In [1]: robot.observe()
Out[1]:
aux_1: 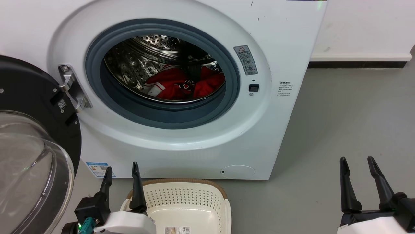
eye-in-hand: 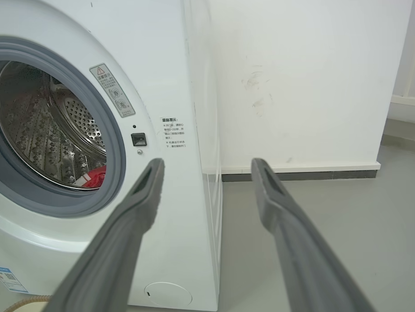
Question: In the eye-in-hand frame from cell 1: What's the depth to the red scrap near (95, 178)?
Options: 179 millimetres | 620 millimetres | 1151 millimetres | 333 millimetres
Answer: 620 millimetres

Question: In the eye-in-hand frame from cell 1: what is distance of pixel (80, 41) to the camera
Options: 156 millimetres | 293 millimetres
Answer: 293 millimetres

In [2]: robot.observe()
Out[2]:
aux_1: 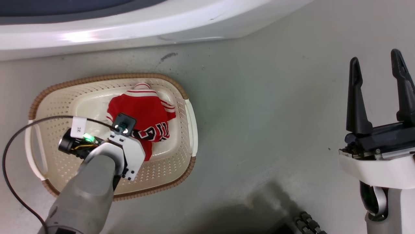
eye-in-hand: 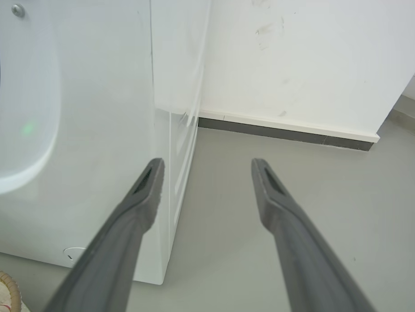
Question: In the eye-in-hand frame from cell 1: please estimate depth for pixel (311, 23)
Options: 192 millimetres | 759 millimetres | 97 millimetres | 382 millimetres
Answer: 759 millimetres

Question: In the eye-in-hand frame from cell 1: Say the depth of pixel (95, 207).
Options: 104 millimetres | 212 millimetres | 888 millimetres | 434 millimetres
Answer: 434 millimetres

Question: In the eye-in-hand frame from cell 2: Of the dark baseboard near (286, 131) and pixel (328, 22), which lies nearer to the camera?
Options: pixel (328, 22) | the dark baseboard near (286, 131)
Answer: pixel (328, 22)

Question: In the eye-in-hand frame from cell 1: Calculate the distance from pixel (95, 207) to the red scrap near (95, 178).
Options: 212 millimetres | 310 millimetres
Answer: 212 millimetres

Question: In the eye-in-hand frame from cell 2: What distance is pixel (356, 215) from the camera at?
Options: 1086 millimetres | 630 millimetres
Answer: 630 millimetres

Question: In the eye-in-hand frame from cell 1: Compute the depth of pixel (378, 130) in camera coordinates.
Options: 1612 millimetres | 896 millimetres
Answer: 896 millimetres

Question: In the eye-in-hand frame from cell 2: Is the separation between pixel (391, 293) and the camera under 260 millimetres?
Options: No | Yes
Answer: No

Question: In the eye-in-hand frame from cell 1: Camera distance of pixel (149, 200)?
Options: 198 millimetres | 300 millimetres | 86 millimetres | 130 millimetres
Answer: 86 millimetres

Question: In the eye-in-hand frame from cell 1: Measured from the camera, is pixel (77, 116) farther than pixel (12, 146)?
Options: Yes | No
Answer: Yes

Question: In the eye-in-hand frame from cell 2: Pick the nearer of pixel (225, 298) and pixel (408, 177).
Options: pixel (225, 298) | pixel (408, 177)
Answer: pixel (225, 298)

